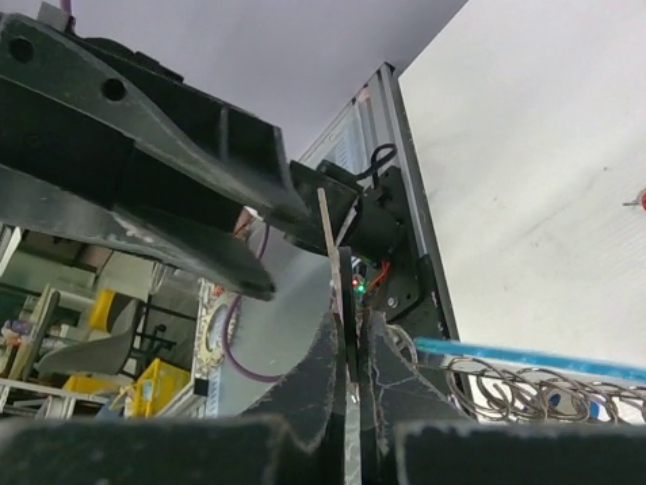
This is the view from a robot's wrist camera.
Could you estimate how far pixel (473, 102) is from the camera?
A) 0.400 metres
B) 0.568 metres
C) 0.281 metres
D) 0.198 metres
B)

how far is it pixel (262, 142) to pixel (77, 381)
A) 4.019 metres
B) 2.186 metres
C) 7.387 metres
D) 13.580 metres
A)

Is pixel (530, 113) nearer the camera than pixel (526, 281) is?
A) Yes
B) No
B)

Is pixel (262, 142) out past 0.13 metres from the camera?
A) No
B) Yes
B)

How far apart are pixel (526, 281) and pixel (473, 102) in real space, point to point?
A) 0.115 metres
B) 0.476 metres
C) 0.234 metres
C)

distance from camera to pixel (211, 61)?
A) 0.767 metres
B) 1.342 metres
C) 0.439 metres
A)

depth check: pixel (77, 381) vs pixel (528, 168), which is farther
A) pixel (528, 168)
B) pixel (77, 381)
B)

